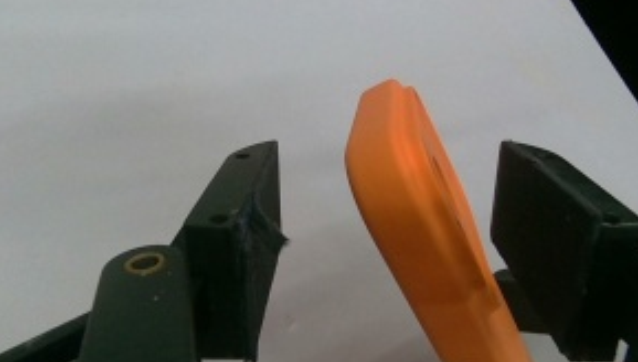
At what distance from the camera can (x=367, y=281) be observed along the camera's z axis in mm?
219

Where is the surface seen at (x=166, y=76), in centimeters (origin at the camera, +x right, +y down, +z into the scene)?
(-6.8, -4.7, 21.7)

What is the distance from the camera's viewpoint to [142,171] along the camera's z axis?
0.20 m

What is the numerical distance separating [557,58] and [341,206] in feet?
0.89

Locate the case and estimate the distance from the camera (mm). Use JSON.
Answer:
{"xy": [424, 241], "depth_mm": 93}

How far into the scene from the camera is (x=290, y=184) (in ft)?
0.73

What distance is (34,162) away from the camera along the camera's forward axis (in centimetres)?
17.8

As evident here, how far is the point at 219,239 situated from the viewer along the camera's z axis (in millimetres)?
76

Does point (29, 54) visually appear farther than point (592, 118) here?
No

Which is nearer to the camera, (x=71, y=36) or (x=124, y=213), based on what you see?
(x=124, y=213)

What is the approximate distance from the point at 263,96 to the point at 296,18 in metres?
0.06

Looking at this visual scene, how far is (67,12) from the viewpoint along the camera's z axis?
21.0cm

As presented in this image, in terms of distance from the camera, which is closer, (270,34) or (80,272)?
(80,272)

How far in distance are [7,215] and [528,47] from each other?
0.36 meters

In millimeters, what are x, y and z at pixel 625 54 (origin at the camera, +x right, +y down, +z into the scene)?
(517, -214, 778)

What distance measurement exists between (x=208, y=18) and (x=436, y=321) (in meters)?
0.20

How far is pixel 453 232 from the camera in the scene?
0.09 meters

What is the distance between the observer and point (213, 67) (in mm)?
231
